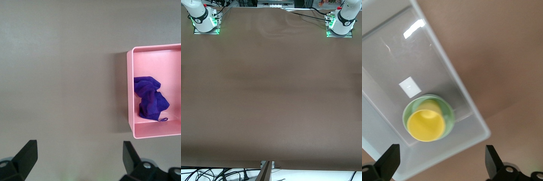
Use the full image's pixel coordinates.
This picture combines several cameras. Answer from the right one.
Give the distance from the end effector fingertips to the small white label at <410, 87>. -> 22.8 cm.
Robot, how far are your fingertips from the cup at <425, 125>? -> 17.5 cm.
